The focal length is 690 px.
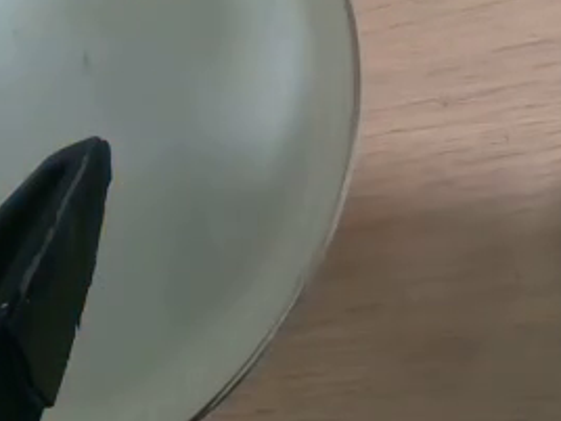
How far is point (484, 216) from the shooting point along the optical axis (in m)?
0.128

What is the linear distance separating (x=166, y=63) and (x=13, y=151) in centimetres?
4.0

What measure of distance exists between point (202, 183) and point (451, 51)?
59 mm

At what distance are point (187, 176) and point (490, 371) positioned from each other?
72mm

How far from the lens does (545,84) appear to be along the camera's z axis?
0.436 feet

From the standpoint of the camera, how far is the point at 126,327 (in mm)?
139

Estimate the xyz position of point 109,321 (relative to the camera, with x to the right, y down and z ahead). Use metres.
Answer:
(-0.034, 0.022, 0.140)

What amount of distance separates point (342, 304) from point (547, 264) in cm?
3.8

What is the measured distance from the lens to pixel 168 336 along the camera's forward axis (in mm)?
136

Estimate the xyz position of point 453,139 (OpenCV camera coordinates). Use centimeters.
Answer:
(3.5, -1.4, 13.4)

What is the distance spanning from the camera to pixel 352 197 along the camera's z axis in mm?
135

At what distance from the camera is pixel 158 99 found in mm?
152

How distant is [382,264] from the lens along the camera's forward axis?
0.425 ft

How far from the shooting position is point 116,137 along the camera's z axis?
15.4 centimetres

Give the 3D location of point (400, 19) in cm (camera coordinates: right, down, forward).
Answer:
(2.6, -4.1, 14.5)

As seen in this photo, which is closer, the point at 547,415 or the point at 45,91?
the point at 547,415

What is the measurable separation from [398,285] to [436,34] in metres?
0.054

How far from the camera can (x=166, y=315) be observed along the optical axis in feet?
0.450
